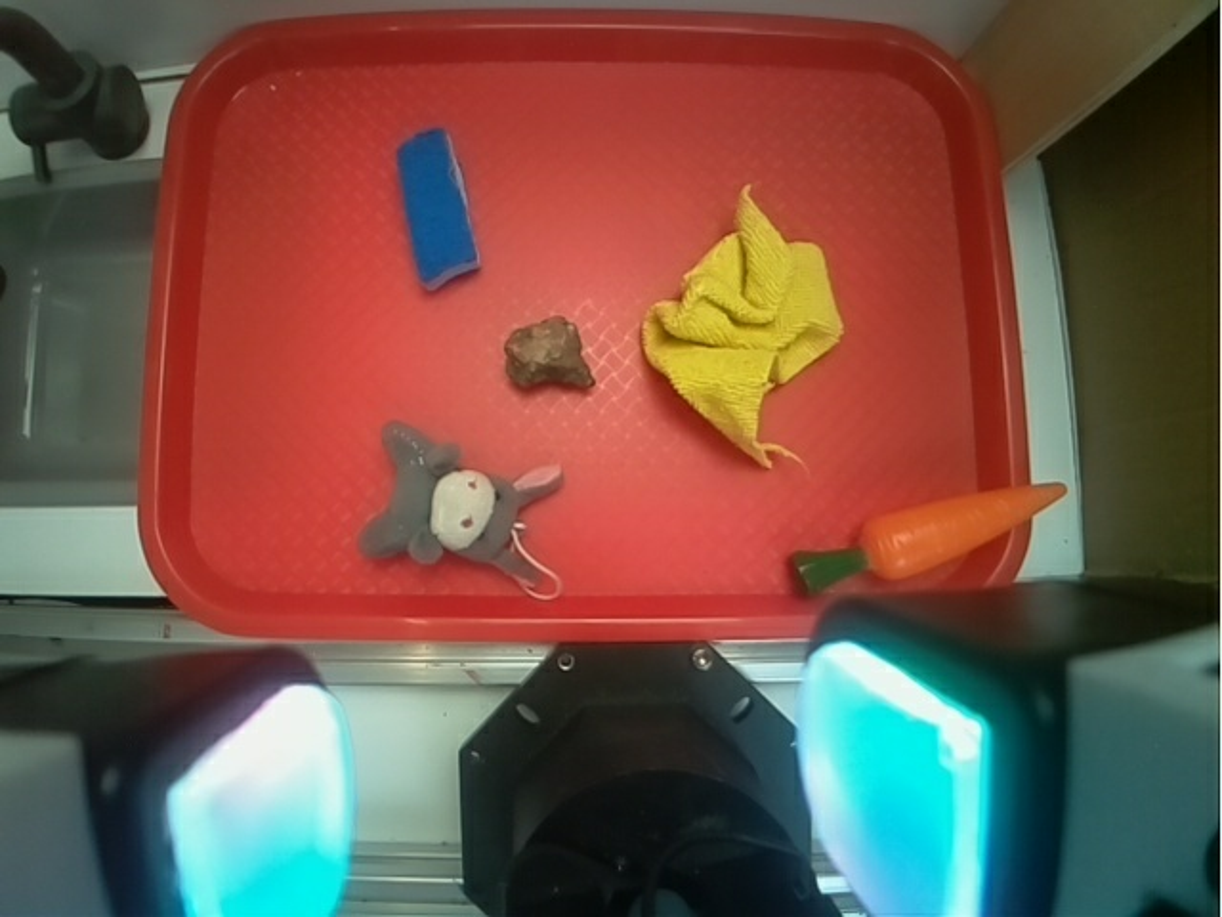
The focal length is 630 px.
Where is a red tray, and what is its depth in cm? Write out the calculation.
Position in the image: (575, 604)
Endpoints: (149, 326), (1014, 326)
Apparent size = 1014 − 149 = 865 px
Real size ≈ 42.7 cm
Distance = focal length × real size ÷ apparent size = 630 × 42.7 ÷ 865 = 31.1 cm
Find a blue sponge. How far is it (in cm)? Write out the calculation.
Position in the image: (438, 207)
Endpoints: (406, 214), (466, 202)
Apparent size = √((466 − 406)² + (214 − 202)²) = 61 px
Real size ≈ 3.1 cm
Distance = focal length × real size ÷ apparent size = 630 × 3.1 ÷ 61 = 32.0 cm
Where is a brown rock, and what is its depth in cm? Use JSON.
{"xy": [548, 356], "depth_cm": 29.6}
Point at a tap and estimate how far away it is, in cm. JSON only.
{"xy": [69, 96], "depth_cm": 28.5}
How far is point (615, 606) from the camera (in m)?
0.296
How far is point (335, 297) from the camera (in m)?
0.312
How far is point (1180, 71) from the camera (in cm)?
23.3
